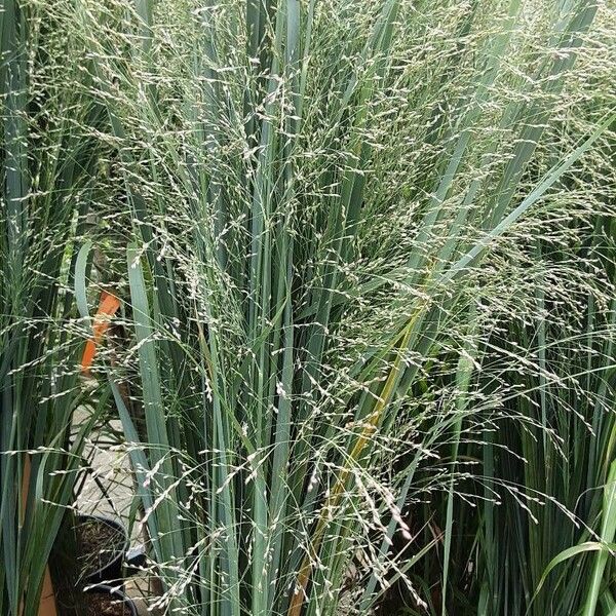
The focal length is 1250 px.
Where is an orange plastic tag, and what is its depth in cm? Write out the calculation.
Position in the image: (99, 328)
Opposite edges: (83, 373), (112, 294)
Size in pixels = sqrt((112 - 83)**2 + (373 - 294)**2) = 84 px
Real size ~ 11.7 cm
Distance = focal length * real size / size in pixels = 1250 * 11.7 / 84 = 174.1 cm
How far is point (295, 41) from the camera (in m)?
1.47
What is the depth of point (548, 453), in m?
1.78
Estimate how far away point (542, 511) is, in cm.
180.4
